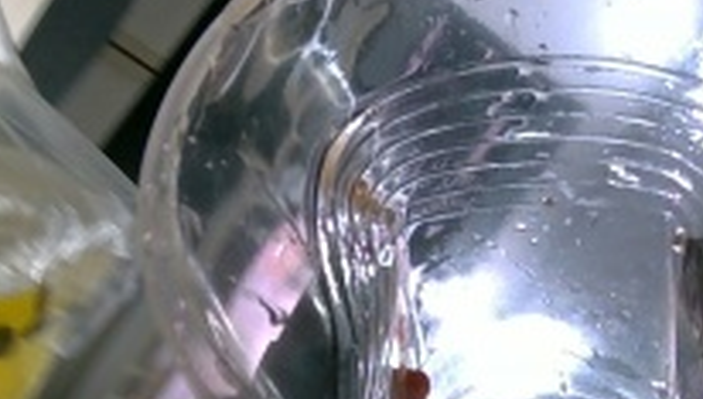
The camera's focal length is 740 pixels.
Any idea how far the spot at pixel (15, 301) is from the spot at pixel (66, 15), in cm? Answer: 96.2 centimeters
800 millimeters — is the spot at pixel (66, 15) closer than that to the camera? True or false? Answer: false
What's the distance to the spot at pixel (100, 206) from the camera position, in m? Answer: 0.290 meters
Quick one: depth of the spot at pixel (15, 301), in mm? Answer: 294 millimeters
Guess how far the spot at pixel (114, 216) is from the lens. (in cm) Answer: 29.1 centimeters
